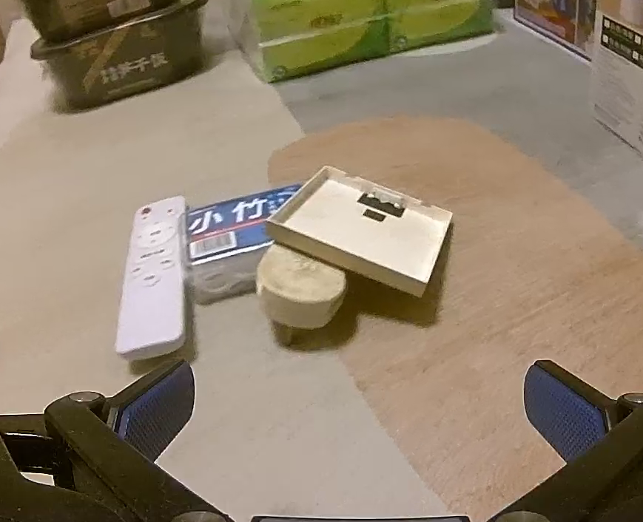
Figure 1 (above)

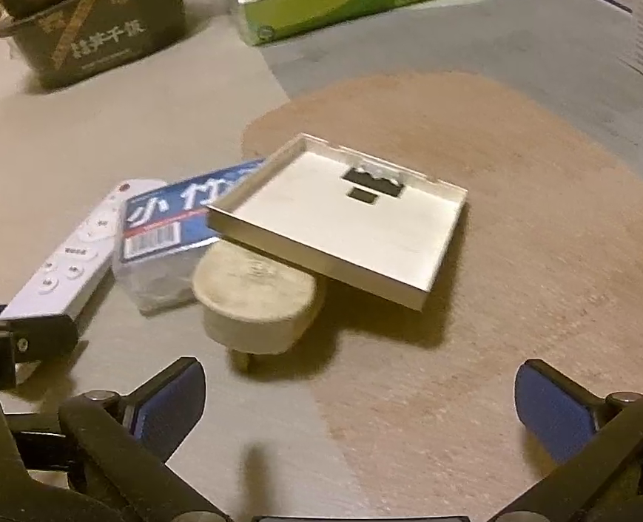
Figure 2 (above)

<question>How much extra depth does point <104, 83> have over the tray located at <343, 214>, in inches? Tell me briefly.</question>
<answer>I'd say 9.4 in.</answer>
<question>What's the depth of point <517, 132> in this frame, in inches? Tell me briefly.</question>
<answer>Approximately 11.3 in.</answer>
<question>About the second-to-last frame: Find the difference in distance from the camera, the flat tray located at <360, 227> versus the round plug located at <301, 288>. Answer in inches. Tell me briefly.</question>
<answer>Looks like 1.7 in.</answer>
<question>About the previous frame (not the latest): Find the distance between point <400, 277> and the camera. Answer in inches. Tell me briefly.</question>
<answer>10.4 in from the camera.</answer>
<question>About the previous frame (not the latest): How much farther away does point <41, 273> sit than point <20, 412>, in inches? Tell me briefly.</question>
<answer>3.4 in, approximately.</answer>
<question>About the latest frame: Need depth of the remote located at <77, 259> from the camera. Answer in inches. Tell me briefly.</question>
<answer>The depth is 10.2 in.</answer>
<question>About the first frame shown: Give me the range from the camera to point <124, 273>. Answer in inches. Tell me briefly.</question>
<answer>Roughly 13.7 in from the viewpoint.</answer>
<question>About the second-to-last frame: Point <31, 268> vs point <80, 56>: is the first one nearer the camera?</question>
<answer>Yep.</answer>
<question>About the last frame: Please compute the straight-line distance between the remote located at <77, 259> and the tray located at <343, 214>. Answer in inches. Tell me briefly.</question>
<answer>Around 5.4 in.</answer>
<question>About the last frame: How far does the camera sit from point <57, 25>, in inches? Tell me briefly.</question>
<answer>Maybe 17.4 in.</answer>
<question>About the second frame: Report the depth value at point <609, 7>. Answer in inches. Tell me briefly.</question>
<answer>Estimated at 15.5 in.</answer>
